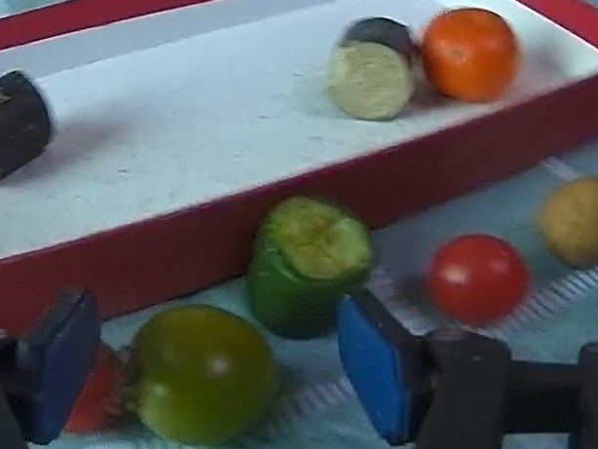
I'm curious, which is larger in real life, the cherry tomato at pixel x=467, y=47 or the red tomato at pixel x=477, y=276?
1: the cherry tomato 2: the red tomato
1
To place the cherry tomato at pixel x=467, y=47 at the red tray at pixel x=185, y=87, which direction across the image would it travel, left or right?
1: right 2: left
2
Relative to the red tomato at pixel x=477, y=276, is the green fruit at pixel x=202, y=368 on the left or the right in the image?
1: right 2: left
2
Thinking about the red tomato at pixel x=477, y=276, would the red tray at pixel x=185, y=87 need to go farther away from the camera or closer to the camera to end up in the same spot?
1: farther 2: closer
2
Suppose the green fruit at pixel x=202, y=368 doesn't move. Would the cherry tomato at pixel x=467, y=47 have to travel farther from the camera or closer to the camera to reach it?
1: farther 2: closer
2
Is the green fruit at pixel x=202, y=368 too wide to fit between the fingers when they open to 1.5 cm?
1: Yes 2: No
1
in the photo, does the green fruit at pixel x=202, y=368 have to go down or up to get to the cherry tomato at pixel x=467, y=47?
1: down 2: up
2
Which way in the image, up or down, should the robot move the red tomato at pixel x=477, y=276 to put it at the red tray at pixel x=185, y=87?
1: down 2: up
2
